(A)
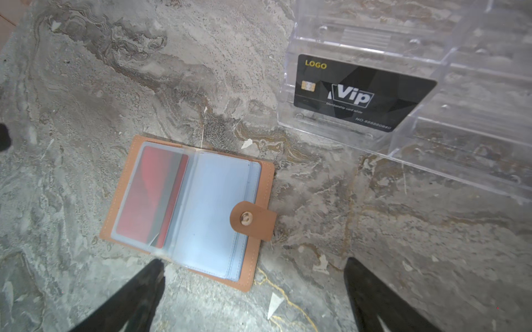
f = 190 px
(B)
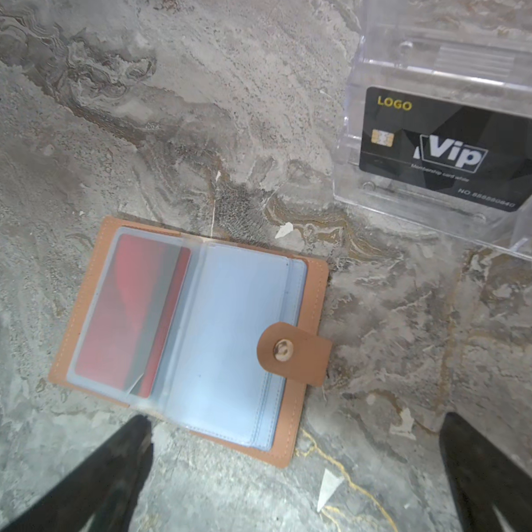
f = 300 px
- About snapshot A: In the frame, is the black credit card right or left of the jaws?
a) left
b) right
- b
